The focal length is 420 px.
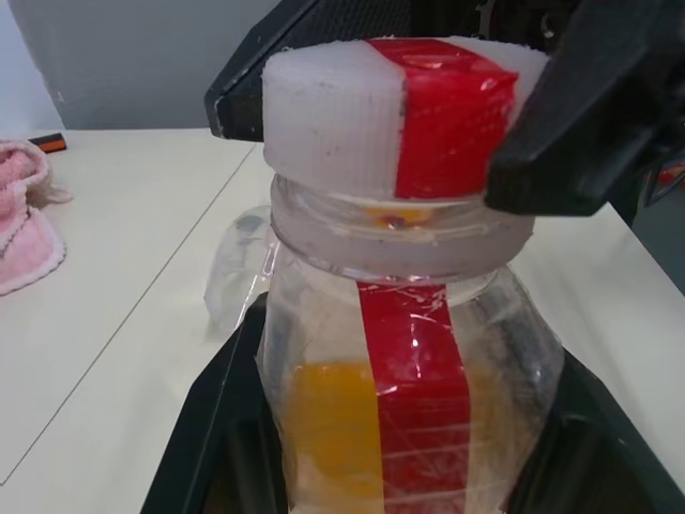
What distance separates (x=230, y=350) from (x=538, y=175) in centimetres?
5.4

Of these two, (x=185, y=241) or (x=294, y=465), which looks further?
(x=185, y=241)

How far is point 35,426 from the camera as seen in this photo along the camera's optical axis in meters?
0.245

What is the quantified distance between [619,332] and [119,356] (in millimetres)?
338

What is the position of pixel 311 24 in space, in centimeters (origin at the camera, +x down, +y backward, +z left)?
(-3.9, -6.9, 0.5)

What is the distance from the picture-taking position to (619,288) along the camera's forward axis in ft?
1.022

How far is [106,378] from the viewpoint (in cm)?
27.1

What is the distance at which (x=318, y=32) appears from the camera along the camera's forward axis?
7.0cm

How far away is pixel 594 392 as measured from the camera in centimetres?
6.4

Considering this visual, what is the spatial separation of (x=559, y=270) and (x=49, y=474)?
36.1 cm

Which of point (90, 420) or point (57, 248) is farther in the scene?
point (57, 248)

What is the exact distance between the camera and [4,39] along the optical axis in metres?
0.633

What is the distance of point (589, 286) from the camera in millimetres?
314

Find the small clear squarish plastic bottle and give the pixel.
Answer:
(413, 375)

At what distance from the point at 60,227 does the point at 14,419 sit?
24.1cm

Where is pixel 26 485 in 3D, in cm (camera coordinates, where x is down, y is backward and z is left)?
(12.0, -21.8, 16.7)

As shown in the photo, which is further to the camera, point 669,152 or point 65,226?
point 65,226

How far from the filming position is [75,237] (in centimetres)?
41.3
